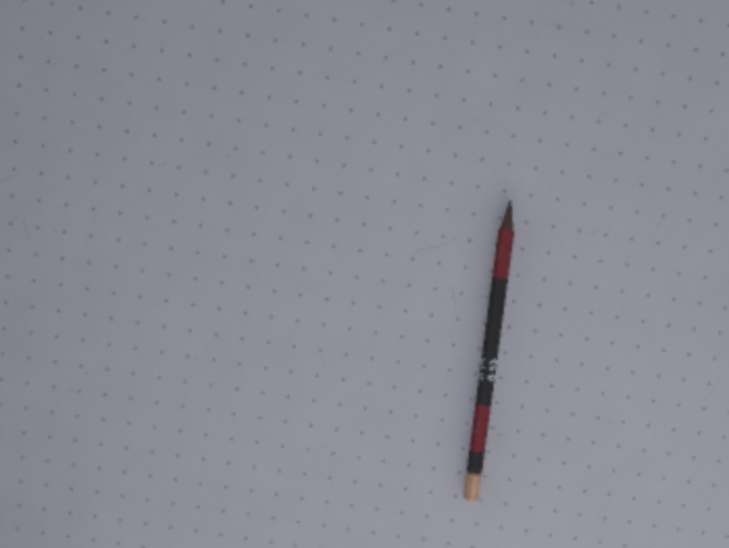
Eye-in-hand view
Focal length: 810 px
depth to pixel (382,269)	36.8 cm.
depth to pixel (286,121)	36.7 cm.
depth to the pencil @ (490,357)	35.8 cm.
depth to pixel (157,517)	39.0 cm.
